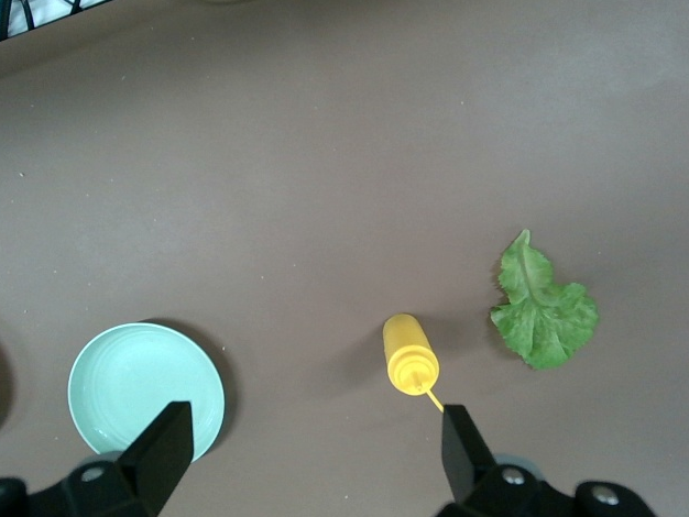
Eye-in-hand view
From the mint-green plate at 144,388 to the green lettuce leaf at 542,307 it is 50.9 cm.
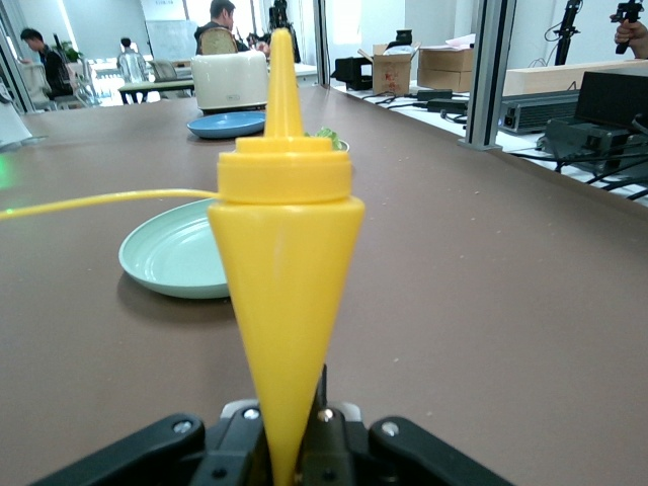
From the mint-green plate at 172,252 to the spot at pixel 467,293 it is 27.8 cm.
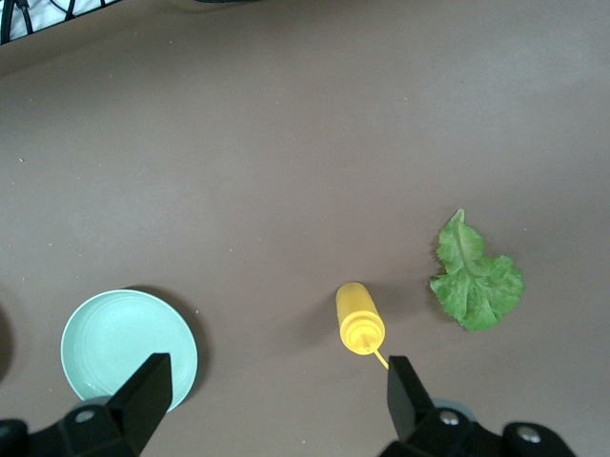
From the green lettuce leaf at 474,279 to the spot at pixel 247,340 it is 33.4 cm.
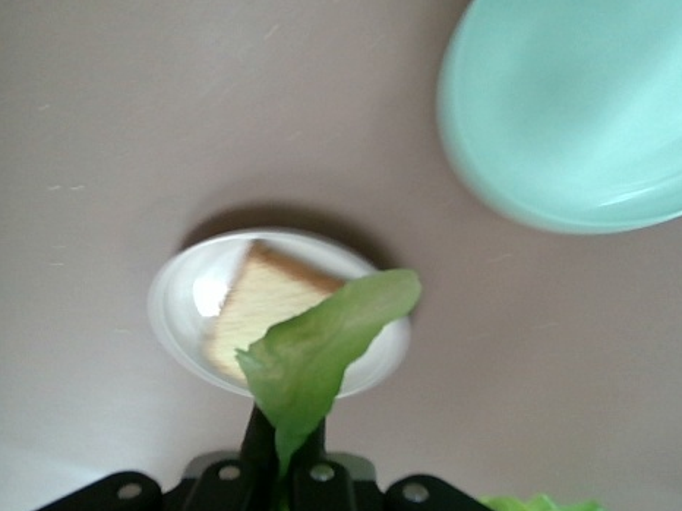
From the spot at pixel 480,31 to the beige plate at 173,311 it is 30.8 cm.
